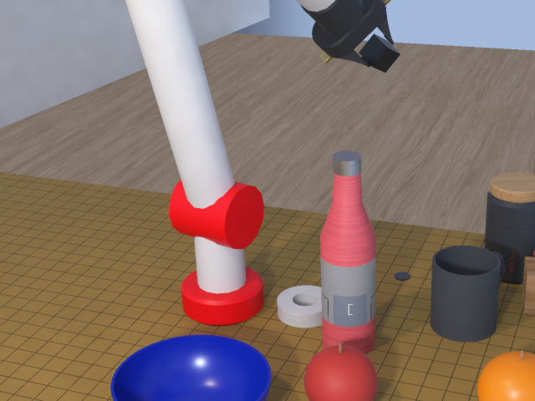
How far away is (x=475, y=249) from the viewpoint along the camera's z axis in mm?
1103

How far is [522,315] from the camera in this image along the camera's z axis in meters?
1.122

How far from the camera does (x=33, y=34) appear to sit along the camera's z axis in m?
4.574

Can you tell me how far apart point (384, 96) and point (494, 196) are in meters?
3.579

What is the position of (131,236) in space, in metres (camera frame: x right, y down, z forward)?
(-0.197, 0.052, 1.366)

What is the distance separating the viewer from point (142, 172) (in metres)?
3.907

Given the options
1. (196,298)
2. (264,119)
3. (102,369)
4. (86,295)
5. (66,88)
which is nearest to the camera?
(102,369)

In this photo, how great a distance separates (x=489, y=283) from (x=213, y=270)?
0.319 m

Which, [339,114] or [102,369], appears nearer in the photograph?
[102,369]

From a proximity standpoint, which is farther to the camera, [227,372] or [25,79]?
[25,79]

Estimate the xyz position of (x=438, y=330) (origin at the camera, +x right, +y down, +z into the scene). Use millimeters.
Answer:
(198, 150, 1088)

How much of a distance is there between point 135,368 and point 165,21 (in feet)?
1.173

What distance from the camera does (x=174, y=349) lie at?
100.3cm

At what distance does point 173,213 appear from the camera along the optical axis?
3.635ft

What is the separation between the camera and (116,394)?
931 millimetres

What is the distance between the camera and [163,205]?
145.9 centimetres

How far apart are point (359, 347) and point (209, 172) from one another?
257 mm
